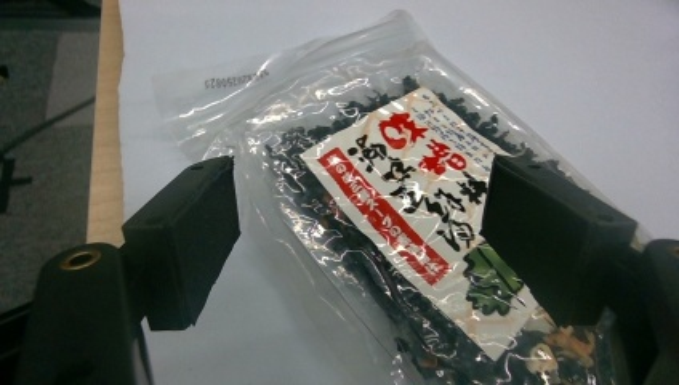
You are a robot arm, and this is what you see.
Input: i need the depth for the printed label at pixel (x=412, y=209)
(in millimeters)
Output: 165
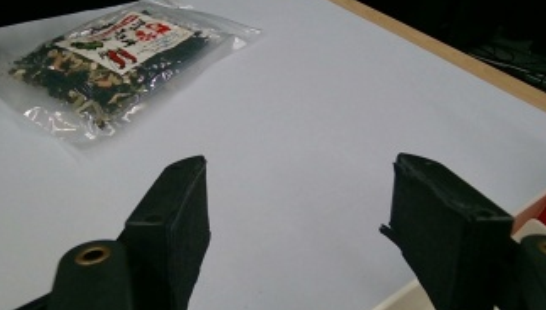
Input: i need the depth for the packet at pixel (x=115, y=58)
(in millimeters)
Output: 381
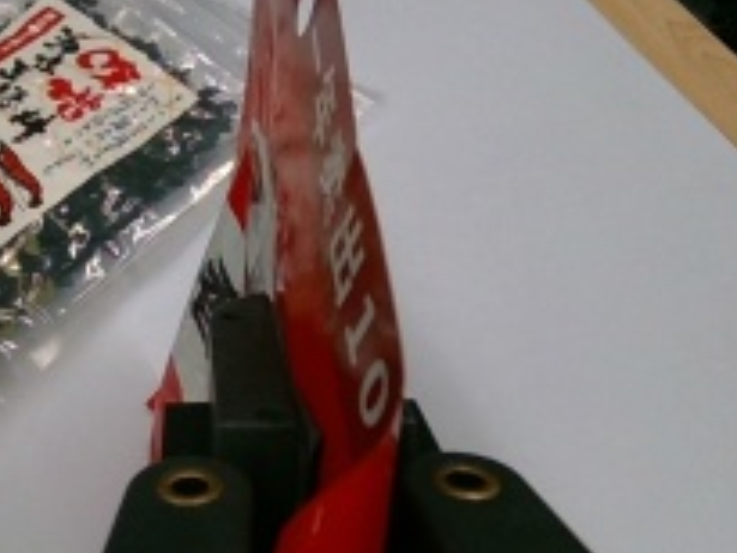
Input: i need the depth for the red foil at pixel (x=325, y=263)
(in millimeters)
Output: 88
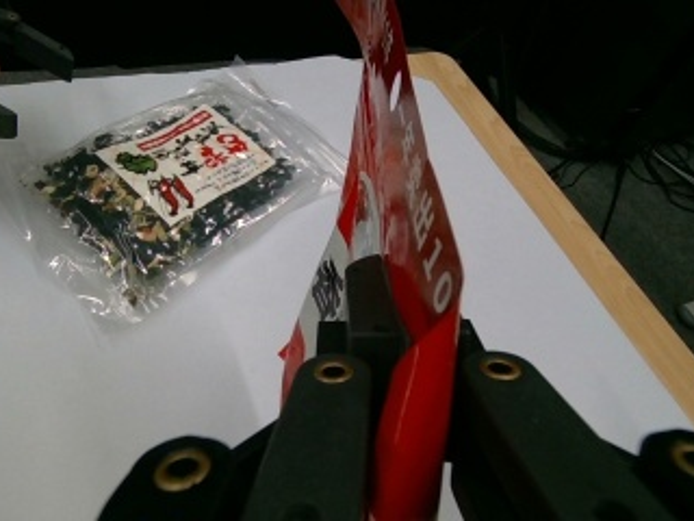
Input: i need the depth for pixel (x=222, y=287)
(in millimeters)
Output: 377
